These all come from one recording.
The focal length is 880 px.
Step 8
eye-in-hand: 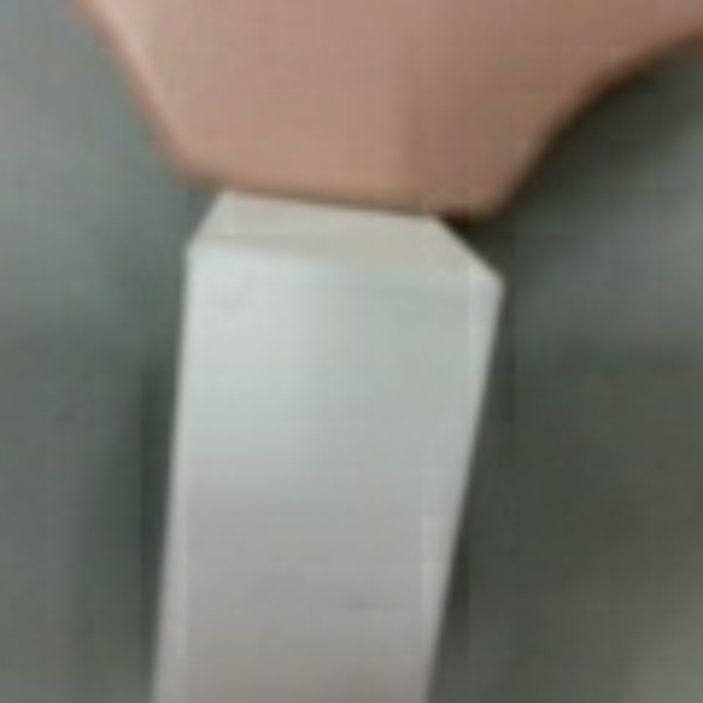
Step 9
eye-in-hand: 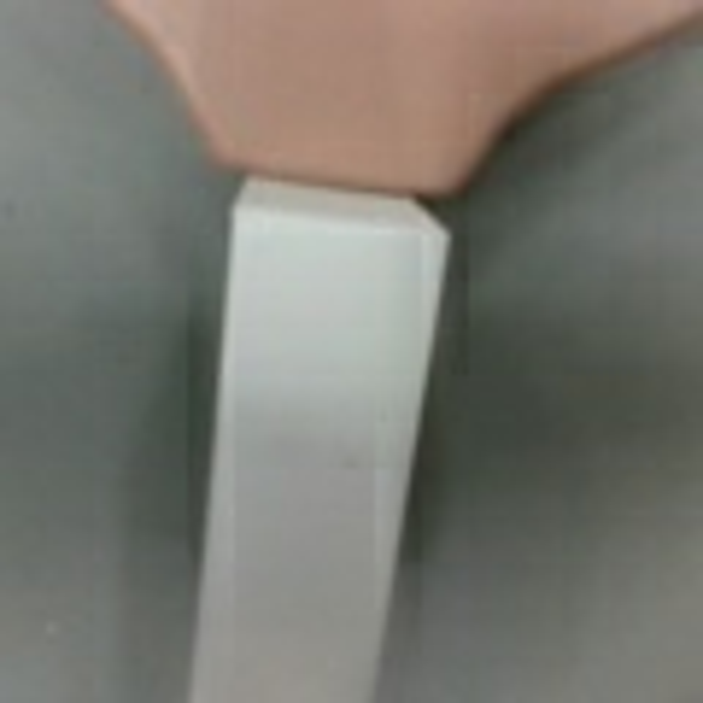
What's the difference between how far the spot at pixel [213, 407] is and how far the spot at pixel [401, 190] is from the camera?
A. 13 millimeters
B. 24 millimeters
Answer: B
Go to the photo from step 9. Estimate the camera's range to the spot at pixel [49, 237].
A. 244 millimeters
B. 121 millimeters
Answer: B
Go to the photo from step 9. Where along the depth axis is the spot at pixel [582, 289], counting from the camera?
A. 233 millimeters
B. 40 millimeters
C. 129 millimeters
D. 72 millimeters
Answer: C
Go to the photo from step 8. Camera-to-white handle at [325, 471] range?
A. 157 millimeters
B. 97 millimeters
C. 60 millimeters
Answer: C
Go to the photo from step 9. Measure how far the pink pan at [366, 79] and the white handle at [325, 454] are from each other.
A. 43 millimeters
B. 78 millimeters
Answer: A
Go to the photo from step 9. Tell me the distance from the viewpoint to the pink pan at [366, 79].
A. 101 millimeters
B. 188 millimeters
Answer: A
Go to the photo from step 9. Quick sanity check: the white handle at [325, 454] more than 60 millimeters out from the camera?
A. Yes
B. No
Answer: A
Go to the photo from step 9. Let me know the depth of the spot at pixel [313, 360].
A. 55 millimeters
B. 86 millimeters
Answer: B
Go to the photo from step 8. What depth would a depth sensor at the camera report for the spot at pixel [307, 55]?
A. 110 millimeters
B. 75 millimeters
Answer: B
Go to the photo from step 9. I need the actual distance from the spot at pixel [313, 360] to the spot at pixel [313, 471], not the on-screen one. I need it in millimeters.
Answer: 12 millimeters.
